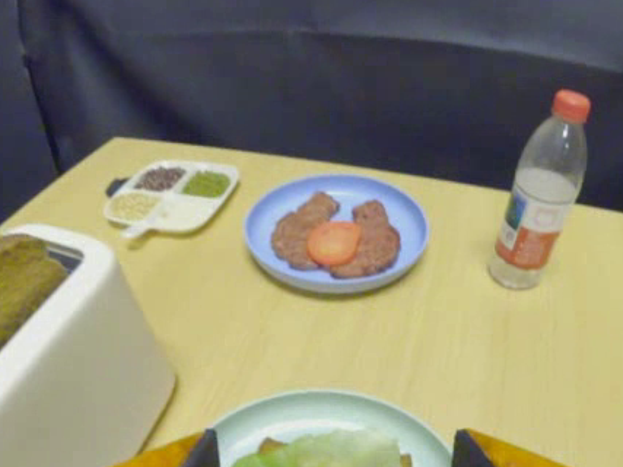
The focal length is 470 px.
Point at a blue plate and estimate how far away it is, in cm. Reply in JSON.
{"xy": [352, 190], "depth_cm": 59.3}
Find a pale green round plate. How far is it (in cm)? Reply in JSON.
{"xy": [301, 413], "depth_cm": 33.6}
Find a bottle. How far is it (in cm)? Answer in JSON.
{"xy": [553, 165], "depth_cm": 37.8}
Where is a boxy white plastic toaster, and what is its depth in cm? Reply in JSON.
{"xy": [9, 435], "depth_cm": 17.7}
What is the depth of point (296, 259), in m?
0.490
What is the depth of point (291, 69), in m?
0.709
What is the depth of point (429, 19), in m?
0.617
